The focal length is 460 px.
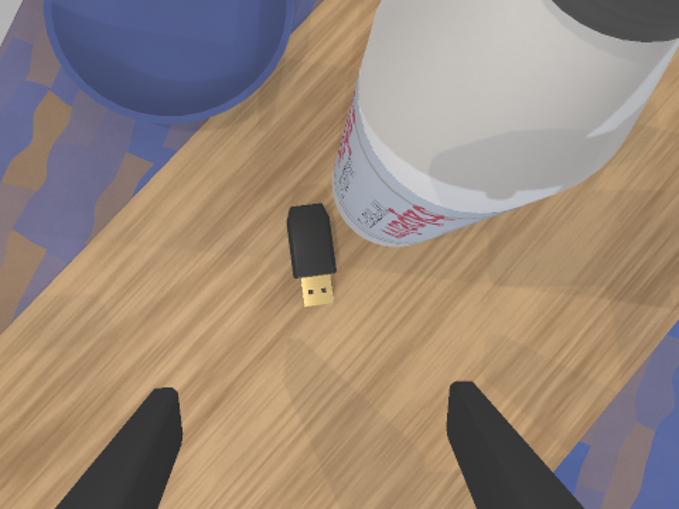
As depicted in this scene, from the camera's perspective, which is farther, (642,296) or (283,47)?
(642,296)

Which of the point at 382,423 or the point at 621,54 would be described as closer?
the point at 621,54

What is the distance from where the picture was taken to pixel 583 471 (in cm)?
19.9

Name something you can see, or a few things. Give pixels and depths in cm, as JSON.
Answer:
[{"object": "bowl", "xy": [169, 53], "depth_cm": 19.1}, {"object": "USB stick", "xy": [311, 252], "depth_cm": 18.7}, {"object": "bottle", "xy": [495, 105], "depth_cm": 7.1}]

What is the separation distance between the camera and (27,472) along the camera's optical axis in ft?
0.590

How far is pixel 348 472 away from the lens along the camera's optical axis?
7.48 inches

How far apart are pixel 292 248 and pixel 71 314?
0.094 metres

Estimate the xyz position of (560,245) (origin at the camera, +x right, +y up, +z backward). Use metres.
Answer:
(0.095, 0.004, -0.203)

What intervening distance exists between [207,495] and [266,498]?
24 mm

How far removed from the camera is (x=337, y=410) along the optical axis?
0.627ft

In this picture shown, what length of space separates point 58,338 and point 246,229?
3.45 inches

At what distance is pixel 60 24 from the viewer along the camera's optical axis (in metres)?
0.176

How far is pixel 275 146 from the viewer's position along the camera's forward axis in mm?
196

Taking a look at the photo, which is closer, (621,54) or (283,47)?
(621,54)

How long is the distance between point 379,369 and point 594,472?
10.0 cm

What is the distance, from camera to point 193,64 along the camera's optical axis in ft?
0.628

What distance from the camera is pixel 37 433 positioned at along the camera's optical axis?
0.181m

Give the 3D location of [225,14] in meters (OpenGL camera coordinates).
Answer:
(-0.048, 0.101, -0.194)
